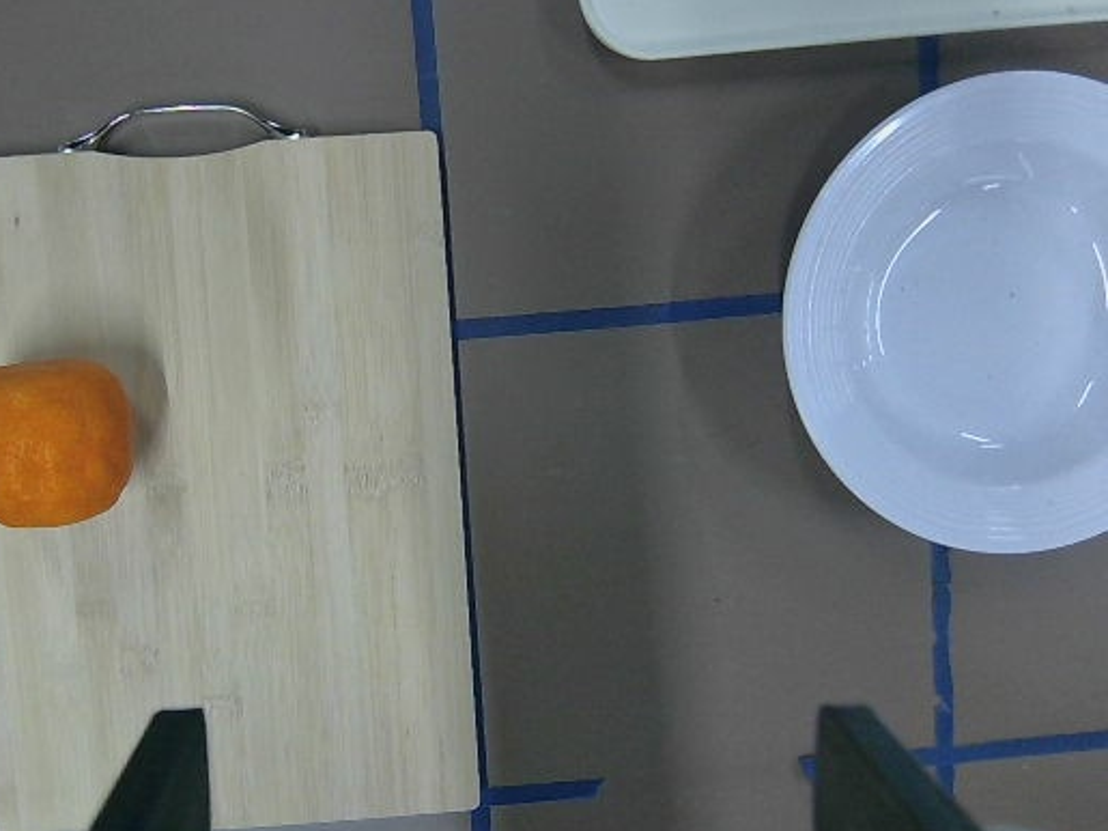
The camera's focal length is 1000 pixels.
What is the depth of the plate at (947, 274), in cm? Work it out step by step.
Actual size ≈ 21.1 cm
Opposite edges: (945, 87), (945, 543)
Size in the image = 543 - 87 = 456 px
Distance from the camera = focal length * actual size / size in the image = 1000 * 21.1 / 456 = 46.3 cm
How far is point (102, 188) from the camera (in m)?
0.46
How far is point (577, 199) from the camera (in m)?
0.48
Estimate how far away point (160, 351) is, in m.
0.47
